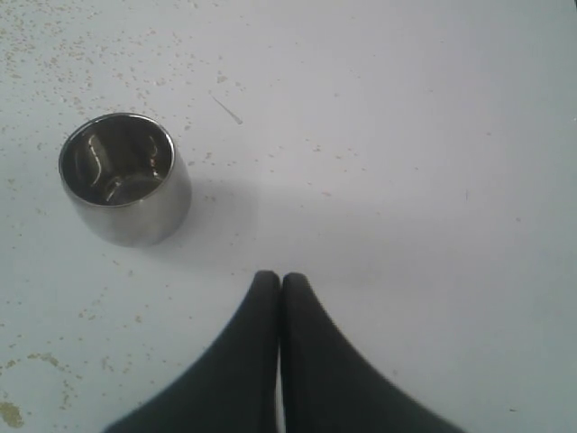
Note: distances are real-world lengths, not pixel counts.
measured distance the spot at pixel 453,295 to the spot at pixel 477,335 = 31 mm
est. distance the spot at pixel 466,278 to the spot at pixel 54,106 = 388 mm
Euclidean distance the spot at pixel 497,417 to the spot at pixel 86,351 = 282 mm
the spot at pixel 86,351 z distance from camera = 311 mm
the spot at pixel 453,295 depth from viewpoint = 339 mm
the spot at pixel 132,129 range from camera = 320 mm
